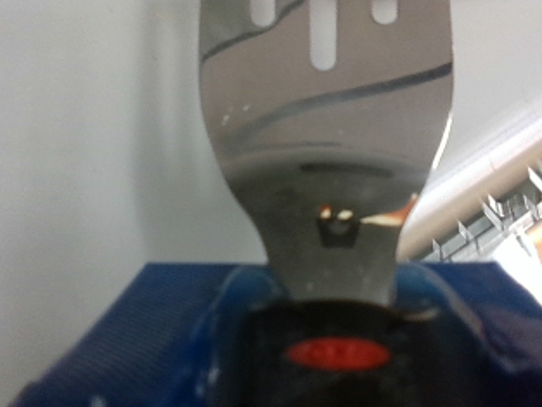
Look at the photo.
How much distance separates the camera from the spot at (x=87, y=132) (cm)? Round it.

Somewhere near 17 cm.

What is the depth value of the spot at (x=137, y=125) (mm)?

Estimated at 169 mm.

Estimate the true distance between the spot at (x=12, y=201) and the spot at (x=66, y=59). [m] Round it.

Around 0.05 m, point to point.

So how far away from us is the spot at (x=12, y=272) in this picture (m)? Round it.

Roughly 0.16 m from the viewpoint.

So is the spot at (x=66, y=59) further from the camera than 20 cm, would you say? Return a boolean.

False

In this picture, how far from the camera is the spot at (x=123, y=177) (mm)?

I'd say 164 mm.

